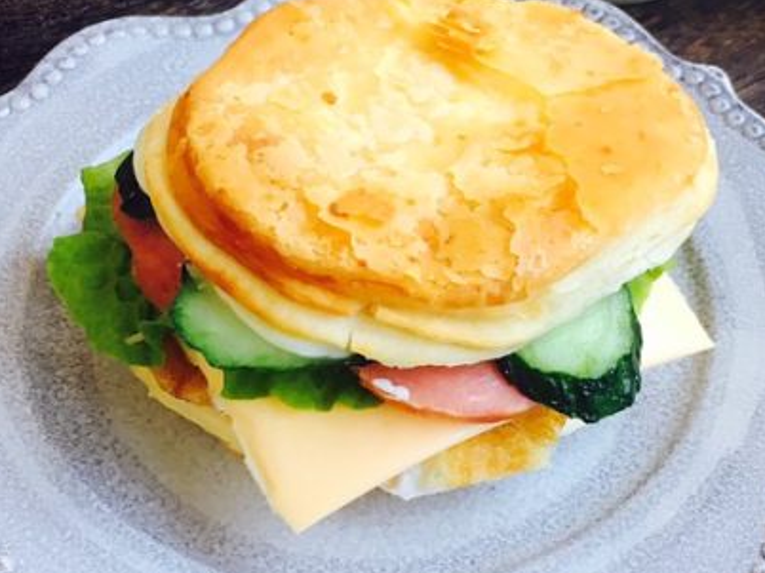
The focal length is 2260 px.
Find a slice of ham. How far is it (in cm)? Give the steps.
Position in the image: (448, 391)
Edges: (358, 377), (537, 404)
Apparent span = √((537 - 358)² + (404 - 377)²) = 181 px
Actual span ≈ 3.1 cm
Depth = focal length × actual span / apparent span = 2260 × 3.1 / 181 = 38.7 cm
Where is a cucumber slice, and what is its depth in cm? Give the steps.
Position in the image: (225, 334)
Edges: (174, 301), (330, 362)
Apparent span = √((330 - 174)² + (362 - 301)²) = 168 px
Actual span ≈ 2.9 cm
Depth = focal length × actual span / apparent span = 2260 × 2.9 / 168 = 39.0 cm
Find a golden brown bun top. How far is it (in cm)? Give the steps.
Position in the image: (434, 147)
Edges: (164, 151), (708, 147)
Apparent span = √((708 - 164)² + (151 - 147)²) = 544 px
Actual span ≈ 9.4 cm
Depth = focal length × actual span / apparent span = 2260 × 9.4 / 544 = 39.1 cm
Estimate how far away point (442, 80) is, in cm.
40.9
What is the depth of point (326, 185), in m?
0.384
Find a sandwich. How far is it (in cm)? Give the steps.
Position in the image: (396, 238)
Edges: (71, 313), (716, 164)
Apparent span = √((716 - 71)² + (313 - 164)²) = 662 px
Actual span ≈ 11.4 cm
Depth = focal length × actual span / apparent span = 2260 × 11.4 / 662 = 38.9 cm
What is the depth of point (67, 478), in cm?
39.8
